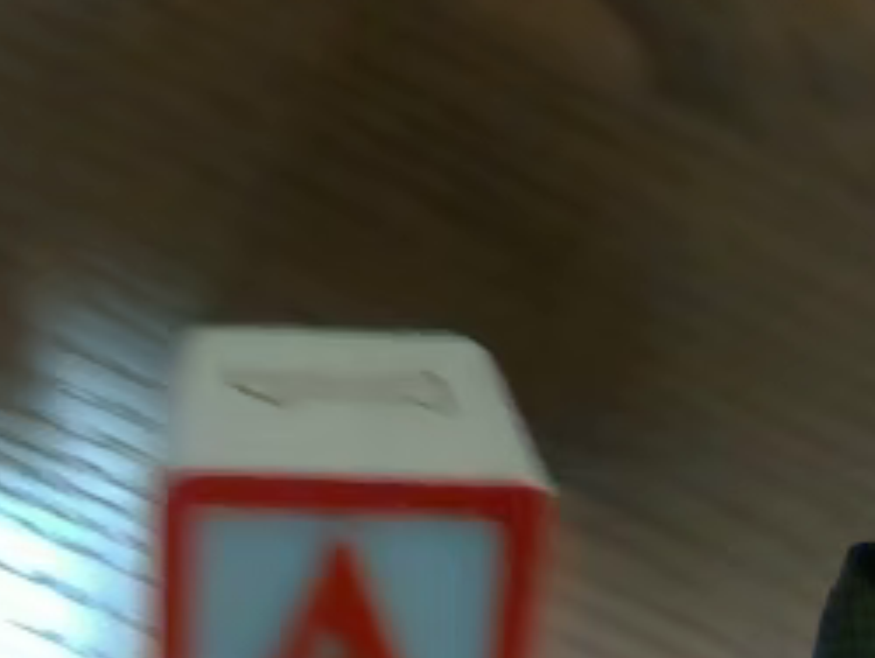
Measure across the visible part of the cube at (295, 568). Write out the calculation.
True size ≈ 2.8 cm
Edge pixels: (162, 564), (537, 576)
Size in the image = √((537 − 162)² + (576 − 564)²) = 375 px
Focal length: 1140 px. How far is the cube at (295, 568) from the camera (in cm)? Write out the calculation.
Depth = focal length × true size ÷ size in the image = 1140 × 2.8 ÷ 375 = 8.5 cm
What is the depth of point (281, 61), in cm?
10.6
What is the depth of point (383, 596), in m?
0.086
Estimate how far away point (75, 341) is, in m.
0.113
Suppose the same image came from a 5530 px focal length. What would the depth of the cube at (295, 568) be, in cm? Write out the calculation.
Depth = focal length × true size ÷ size in the image = 5530 × 2.8 ÷ 375 = 41.3 cm
